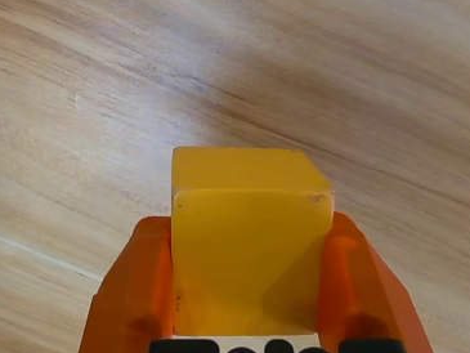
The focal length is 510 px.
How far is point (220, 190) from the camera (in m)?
0.120
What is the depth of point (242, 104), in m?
0.201
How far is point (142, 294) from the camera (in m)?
0.107
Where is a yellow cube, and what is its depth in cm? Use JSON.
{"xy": [251, 206], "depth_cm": 12.2}
